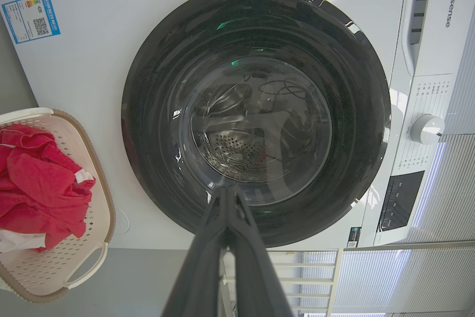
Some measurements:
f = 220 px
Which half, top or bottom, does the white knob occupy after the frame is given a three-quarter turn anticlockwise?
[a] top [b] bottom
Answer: b
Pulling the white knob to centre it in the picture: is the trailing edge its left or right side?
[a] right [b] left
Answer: a
